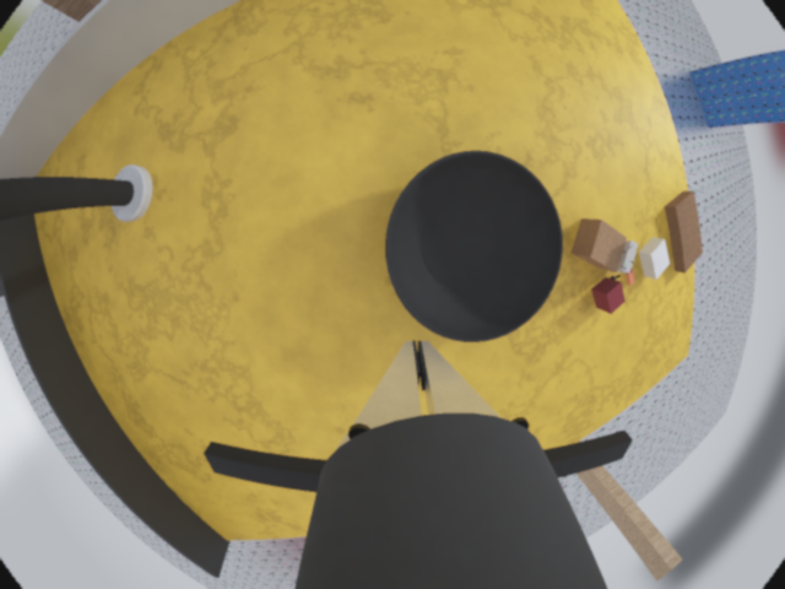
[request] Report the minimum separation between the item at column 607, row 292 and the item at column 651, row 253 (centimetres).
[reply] 11.1
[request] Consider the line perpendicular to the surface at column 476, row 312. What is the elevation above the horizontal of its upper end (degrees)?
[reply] 50
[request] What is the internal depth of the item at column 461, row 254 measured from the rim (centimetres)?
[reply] 6.5
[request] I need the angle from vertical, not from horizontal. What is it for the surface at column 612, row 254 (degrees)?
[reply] 90
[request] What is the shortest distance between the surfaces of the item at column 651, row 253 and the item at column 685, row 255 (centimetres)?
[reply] 6.8
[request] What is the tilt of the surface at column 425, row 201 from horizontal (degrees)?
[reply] 33
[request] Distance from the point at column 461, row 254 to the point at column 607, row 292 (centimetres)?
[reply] 26.9
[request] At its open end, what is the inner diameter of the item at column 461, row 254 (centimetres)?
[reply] 22.7
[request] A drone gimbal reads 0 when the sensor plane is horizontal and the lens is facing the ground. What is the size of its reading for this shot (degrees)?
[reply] 15
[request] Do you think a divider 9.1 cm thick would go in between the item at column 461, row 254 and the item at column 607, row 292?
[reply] Yep.
